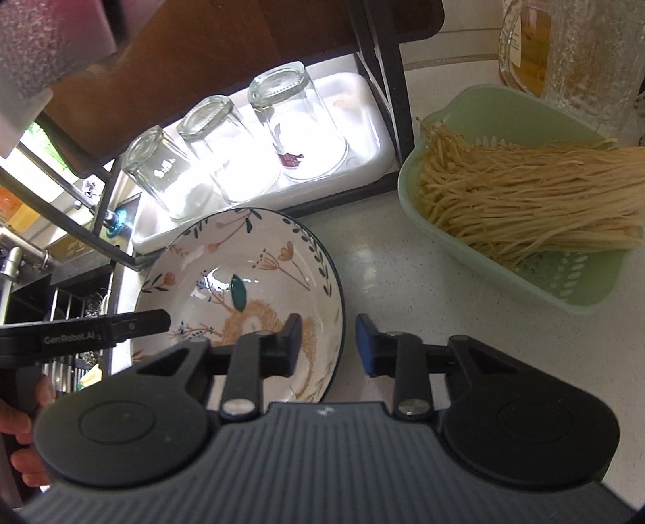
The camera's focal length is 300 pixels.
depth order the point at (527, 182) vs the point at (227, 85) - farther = the point at (227, 85)
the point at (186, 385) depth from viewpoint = 6 cm
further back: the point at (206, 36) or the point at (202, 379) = the point at (206, 36)
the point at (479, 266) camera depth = 14 cm
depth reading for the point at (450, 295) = 19 cm
